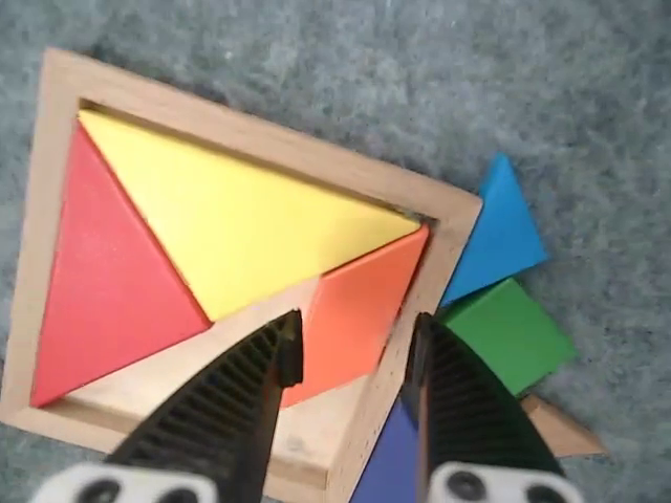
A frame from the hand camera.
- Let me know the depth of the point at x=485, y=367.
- approximately 10.5cm
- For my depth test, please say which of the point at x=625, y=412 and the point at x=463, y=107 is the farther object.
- the point at x=625, y=412
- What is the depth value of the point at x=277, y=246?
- approximately 14.1cm
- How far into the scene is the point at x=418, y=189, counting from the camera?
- approximately 13.7cm
